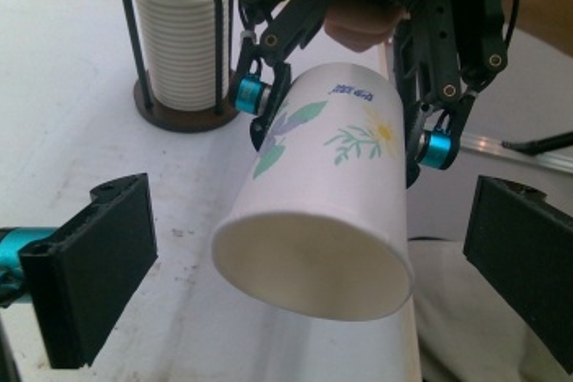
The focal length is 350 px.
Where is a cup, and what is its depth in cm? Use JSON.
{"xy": [309, 237], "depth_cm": 10.0}
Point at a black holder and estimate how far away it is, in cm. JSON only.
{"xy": [180, 121], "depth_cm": 31.8}
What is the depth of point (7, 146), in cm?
29.3
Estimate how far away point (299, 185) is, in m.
0.101
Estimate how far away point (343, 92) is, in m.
0.130
